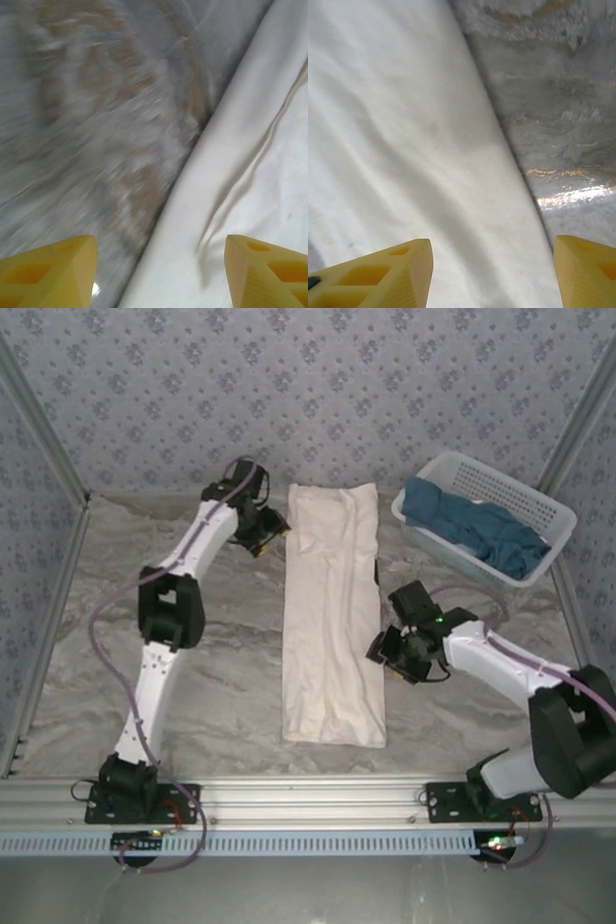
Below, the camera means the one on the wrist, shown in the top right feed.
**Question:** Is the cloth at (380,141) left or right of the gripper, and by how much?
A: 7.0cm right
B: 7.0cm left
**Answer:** B

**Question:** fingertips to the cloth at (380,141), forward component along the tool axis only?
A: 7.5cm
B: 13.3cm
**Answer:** A

